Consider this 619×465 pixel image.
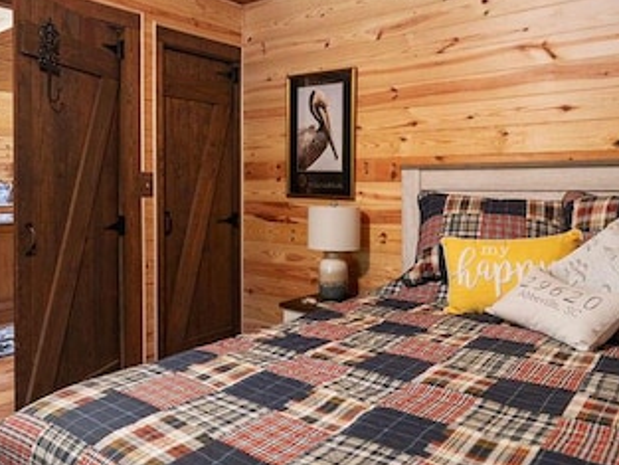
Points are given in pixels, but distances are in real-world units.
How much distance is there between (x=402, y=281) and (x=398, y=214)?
731mm

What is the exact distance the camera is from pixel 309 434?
1.06 meters

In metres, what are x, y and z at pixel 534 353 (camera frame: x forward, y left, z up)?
(1.58, -0.62, -0.33)

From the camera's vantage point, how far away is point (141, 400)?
1185mm

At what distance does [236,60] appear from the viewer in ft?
11.7

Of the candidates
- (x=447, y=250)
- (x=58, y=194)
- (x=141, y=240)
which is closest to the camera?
(x=447, y=250)

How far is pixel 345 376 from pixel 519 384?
0.41 metres

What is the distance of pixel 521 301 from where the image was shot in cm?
180

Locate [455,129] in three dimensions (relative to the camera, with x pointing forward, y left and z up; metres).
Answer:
(2.82, -0.76, 0.55)

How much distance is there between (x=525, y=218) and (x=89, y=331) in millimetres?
2196

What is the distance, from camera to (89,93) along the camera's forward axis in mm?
2714

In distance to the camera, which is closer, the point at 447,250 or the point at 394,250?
the point at 447,250

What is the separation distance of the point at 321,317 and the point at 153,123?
1742 mm

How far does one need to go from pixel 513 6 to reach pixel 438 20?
15.0 inches

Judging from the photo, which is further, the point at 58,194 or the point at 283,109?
the point at 283,109

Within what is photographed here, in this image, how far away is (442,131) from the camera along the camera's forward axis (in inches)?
113

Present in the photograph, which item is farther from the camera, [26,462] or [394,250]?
[394,250]

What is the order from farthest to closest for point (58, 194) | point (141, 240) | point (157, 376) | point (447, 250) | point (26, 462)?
point (141, 240)
point (58, 194)
point (447, 250)
point (157, 376)
point (26, 462)

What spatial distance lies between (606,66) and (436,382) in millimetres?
1840

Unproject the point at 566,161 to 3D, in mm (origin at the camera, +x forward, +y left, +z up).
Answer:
(2463, -1140, 329)

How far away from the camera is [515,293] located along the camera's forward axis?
1.83 metres

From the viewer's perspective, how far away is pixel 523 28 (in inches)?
102

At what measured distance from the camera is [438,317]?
6.43ft
